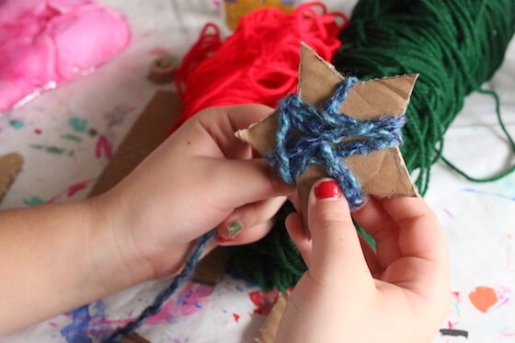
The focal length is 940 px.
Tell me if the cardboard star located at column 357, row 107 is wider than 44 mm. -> Yes
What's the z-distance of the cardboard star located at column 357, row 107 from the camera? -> 456 mm
